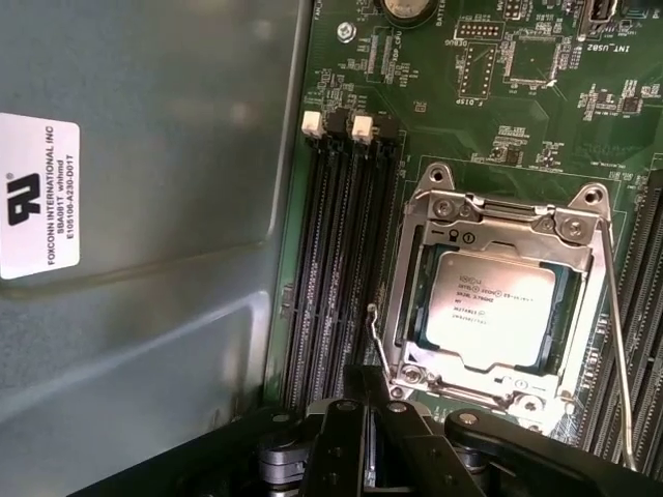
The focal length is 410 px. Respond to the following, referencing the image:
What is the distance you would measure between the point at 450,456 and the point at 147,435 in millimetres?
97

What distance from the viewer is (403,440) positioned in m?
0.10

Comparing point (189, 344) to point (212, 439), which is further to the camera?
point (189, 344)

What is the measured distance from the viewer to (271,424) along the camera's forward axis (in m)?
0.10

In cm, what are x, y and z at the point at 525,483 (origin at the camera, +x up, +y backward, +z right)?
(-5.0, -8.7, 4.2)

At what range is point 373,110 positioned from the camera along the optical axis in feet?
0.55

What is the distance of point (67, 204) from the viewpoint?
0.276ft

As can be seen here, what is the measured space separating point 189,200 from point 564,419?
160mm

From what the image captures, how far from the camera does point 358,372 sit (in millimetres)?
146

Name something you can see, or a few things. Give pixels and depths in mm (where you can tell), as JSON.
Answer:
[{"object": "green motherboard", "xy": [497, 93], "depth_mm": 152}, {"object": "thin wire latch lever", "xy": [618, 343]}]

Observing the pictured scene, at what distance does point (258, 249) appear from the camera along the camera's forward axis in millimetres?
172

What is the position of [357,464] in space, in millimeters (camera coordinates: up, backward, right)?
(-41, -80, 5)

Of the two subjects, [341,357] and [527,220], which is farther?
[341,357]

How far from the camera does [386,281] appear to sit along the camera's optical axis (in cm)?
17.1

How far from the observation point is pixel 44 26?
73mm

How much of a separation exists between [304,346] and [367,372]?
49 mm

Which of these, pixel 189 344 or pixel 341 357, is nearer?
pixel 189 344

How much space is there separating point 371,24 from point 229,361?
151 mm
